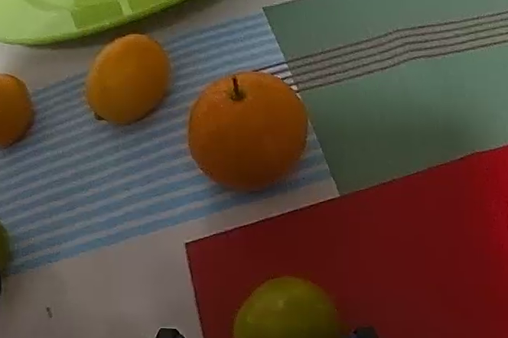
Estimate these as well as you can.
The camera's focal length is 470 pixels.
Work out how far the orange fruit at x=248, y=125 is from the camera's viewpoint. 5.5 in
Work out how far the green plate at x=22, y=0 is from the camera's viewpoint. 9.5 in
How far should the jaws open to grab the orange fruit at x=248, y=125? 1.5 in
